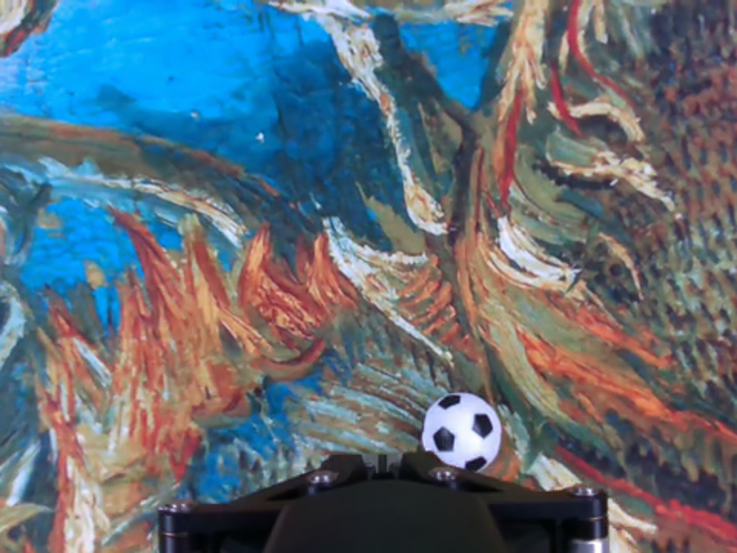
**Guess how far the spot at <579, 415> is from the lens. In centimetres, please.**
Around 31.6 centimetres

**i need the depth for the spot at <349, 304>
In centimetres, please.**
Around 33.2 centimetres

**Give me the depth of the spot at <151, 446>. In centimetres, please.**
Around 33.8 centimetres

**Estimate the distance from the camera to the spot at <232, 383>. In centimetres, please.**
Around 33.5 centimetres

